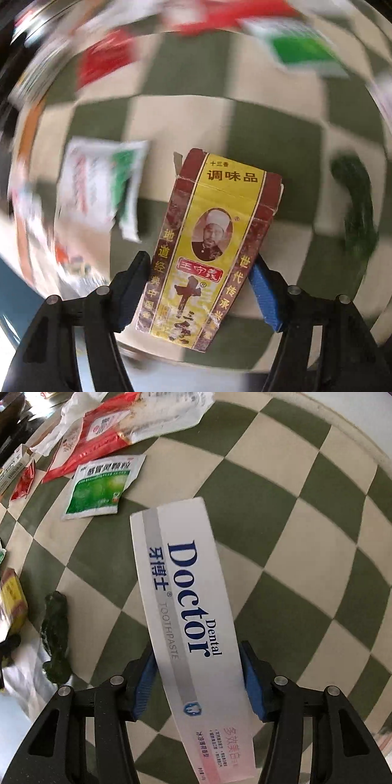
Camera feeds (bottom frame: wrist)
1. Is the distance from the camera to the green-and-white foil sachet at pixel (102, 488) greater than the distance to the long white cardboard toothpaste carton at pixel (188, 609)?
yes
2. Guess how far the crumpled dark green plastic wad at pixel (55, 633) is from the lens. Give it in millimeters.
Its depth is about 102 mm.
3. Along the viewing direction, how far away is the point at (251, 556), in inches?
The camera is 4.5 in from the point at (251, 556).
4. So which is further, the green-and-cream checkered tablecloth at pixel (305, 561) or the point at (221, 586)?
I think the green-and-cream checkered tablecloth at pixel (305, 561).
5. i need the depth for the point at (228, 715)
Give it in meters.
Approximately 0.083 m.
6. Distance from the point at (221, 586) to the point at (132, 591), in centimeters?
They're about 6.0 cm apart.
